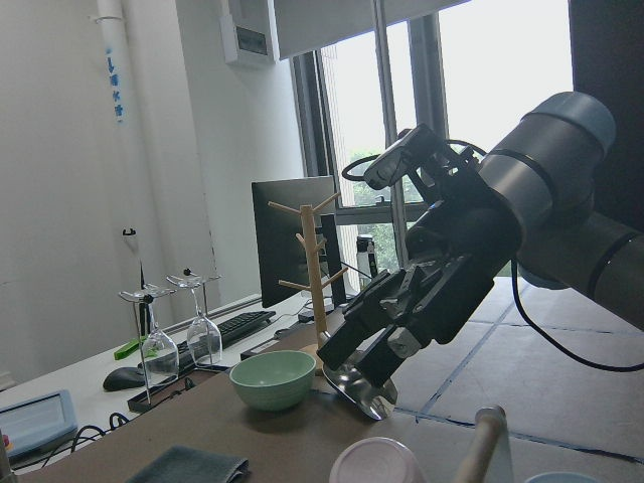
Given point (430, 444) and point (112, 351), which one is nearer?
point (430, 444)

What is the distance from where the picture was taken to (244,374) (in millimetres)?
755

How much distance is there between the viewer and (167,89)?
2501 millimetres

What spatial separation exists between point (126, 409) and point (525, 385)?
2.615 ft

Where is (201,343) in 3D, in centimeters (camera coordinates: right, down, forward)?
(-28.2, 23.3, 109.5)

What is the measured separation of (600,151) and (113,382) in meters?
1.118

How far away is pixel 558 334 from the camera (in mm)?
894

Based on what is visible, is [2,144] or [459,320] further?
[2,144]

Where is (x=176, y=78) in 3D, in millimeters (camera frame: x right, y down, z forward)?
(-766, -869, 2459)

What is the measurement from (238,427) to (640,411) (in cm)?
53.8

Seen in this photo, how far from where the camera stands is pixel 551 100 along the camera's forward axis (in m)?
0.384

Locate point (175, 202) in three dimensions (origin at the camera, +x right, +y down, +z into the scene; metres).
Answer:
(-0.824, -0.233, 2.629)

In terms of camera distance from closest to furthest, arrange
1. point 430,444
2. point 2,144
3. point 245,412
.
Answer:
point 430,444, point 245,412, point 2,144

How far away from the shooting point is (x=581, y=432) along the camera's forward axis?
56.9 centimetres

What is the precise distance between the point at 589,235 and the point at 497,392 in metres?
0.386

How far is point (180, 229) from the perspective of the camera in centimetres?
264.4

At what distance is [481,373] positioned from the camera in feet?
2.504

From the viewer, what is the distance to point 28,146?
2432 mm

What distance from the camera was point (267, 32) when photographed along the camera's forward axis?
2.867m

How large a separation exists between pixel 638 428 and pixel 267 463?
0.454 m

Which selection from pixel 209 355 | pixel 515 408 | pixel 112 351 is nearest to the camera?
pixel 515 408

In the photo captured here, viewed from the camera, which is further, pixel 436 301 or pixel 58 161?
pixel 58 161

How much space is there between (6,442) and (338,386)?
0.640 metres
